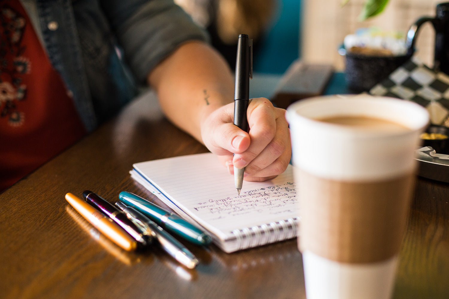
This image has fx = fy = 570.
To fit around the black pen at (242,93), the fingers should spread 1.4 centimeters.
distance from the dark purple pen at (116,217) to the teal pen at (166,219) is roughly 4.5 centimeters
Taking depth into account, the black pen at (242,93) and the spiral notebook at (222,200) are 10.5 centimeters apart.
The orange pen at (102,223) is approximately 1.4 centimeters in width.
